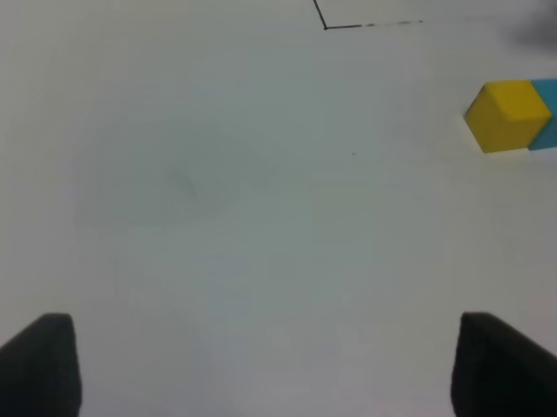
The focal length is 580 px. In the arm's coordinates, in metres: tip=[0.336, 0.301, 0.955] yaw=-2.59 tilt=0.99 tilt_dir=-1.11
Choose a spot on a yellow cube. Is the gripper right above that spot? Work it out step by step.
Yellow cube: pixel (507, 116)
Going straight down, the gripper lands: below the image
Gap right in the image ≈ 0.212 m
Gap up in the image ≈ 0.239 m
Image right, in the arm's axes = (cos(yaw), sin(yaw)) = (cos(-2.59), sin(-2.59)) = (-0.852, -0.524)
Image up, in the arm's axes = (-sin(yaw), cos(yaw)) = (0.524, -0.852)
Move = gap right × image right + gap up × image up = 0.212 × (-0.852, -0.524) + 0.239 × (0.524, -0.852) = (-0.055, -0.315) m
Target = tip + move = (0.336, 0.301) + (-0.055, -0.315) = (0.281, -0.014) m
Length of the move = √((-0.055)² + (-0.315)²) = 0.320 m
Lined up (within 0.02 m)? 0.320 ≥ 0.02, so no
